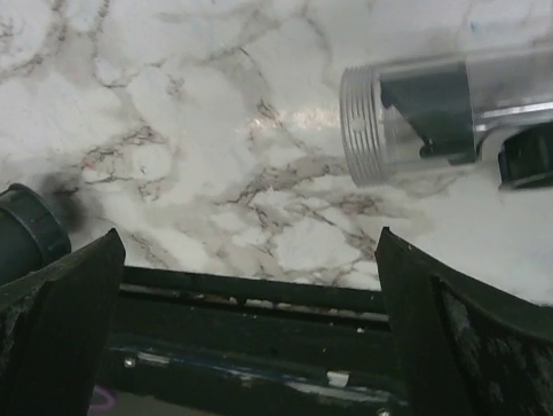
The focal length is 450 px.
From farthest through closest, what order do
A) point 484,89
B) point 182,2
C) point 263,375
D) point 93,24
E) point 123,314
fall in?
point 123,314 > point 263,375 > point 93,24 > point 182,2 > point 484,89

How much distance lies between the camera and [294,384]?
1.195 ft

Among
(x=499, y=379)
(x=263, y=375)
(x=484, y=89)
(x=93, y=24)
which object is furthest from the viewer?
(x=263, y=375)

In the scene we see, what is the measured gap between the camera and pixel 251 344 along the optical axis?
367 mm

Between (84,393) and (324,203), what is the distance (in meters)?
0.18

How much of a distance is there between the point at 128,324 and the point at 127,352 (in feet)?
0.11

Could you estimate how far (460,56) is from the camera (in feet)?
0.70

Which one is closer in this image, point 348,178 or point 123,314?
point 348,178

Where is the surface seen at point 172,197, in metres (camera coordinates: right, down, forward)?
(-0.075, -0.008, 0.321)

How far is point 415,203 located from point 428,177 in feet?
0.06

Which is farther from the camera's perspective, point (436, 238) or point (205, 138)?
point (205, 138)

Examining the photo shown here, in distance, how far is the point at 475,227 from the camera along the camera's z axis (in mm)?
251

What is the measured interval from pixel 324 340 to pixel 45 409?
0.845ft

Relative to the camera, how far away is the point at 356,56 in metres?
0.23

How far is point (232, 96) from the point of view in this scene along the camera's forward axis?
0.27m

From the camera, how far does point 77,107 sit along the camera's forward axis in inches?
12.29

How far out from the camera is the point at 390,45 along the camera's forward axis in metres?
0.22

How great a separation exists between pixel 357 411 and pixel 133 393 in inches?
9.29

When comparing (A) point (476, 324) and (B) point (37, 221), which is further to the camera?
(B) point (37, 221)

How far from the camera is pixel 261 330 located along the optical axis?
0.35 metres

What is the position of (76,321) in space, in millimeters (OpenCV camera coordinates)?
(-51, 29, 114)

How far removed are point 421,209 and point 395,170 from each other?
67mm

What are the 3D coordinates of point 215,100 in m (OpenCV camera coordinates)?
(-0.037, -0.066, 0.270)
